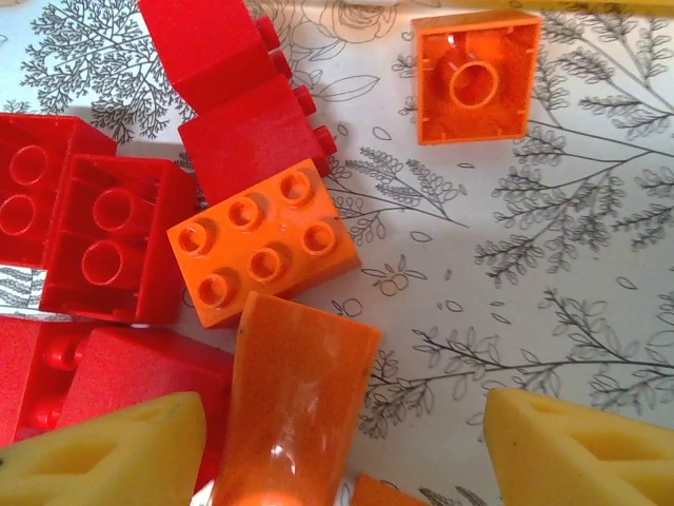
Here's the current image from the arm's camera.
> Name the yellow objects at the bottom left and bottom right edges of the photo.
They look like the fingers of the gripper the camera is mounted on.
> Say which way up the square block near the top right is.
It is upside down, with its hollow underside showing.
> Point (x=125, y=375) vs point (x=176, y=171): is the first one farther from the camera?
No
> Check whether the distance from the camera to the upturned orange brick near (x=474, y=76) exceeds 200 mm.
No
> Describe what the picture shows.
Red and orange toy building bricks lie on a white surface printed with dark line drawings of plants, with yellow gripper fingers at the bottom.
